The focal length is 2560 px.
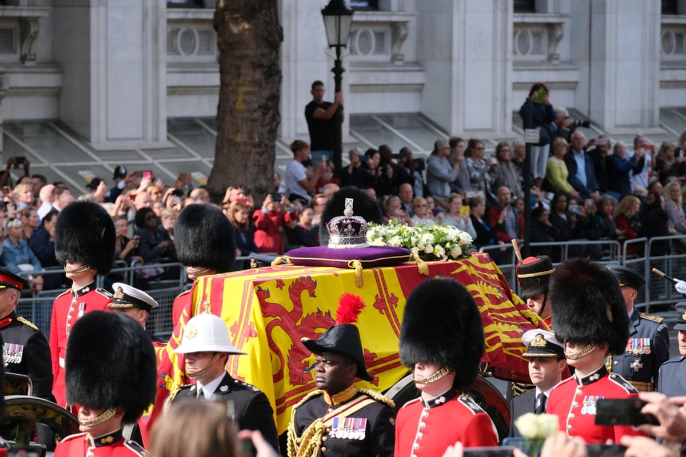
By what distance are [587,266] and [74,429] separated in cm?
291

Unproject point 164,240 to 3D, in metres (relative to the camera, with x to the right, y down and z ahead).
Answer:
(-1.66, 0.11, 23.83)

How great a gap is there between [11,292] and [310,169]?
15000 millimetres

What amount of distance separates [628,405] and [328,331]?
17.0 ft

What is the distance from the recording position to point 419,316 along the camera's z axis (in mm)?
12625

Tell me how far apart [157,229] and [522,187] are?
10479mm

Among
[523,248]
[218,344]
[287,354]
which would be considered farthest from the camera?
[523,248]

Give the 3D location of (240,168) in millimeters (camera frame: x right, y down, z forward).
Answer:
(-1121, -656, 28078)

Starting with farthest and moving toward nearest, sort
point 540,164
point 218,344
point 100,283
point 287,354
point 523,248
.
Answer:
point 540,164
point 523,248
point 100,283
point 287,354
point 218,344

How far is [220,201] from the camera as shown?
27984 mm

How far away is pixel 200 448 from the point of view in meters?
6.93

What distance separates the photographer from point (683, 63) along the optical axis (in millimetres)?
51625

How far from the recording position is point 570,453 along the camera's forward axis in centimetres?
729

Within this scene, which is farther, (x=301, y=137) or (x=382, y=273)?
(x=301, y=137)

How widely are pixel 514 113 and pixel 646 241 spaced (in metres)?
17.1

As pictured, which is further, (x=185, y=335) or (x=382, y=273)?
(x=382, y=273)

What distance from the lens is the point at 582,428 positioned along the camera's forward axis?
1200cm

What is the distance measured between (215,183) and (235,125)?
0.69 m

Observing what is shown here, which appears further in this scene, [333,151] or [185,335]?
[333,151]

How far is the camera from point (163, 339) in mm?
22594

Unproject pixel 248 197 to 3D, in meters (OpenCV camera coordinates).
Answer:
(-0.94, -0.31, 25.52)

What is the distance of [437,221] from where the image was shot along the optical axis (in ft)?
91.6

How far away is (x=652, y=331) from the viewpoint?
1592 centimetres
